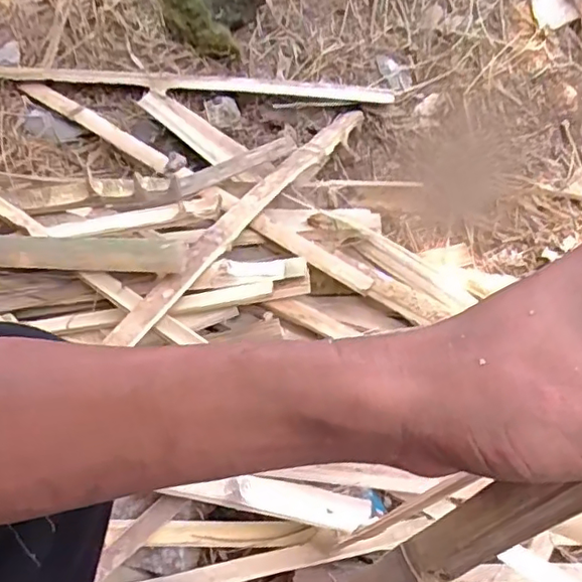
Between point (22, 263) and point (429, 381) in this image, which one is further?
point (22, 263)

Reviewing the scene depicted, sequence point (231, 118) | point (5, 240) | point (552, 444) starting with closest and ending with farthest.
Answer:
point (552, 444) → point (5, 240) → point (231, 118)

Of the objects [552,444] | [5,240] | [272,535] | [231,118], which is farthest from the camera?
[231,118]

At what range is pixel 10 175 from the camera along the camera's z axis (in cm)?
73.4

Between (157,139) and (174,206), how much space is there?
0.199 meters

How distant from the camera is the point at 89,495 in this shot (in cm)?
22.2

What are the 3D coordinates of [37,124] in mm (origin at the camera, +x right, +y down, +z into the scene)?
(-310, -199, 757)

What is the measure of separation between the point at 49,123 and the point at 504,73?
56.5 cm

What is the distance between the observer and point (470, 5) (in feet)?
2.696

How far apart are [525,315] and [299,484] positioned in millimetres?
400

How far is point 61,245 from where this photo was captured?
603 millimetres

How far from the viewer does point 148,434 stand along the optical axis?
204 mm

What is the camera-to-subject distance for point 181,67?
79.6cm

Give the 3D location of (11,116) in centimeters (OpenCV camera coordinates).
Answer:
(-34.3, -21.0, 76.0)

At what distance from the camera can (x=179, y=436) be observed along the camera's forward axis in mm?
203

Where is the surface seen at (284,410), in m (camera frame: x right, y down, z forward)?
(-0.002, 0.040, 0.196)

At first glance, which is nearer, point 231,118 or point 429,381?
point 429,381

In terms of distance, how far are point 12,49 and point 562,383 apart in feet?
2.752

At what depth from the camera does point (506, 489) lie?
0.269 m

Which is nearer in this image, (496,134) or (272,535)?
(272,535)

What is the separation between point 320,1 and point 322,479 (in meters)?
0.639

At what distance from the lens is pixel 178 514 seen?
0.565 metres

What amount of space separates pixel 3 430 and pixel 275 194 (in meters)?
0.494
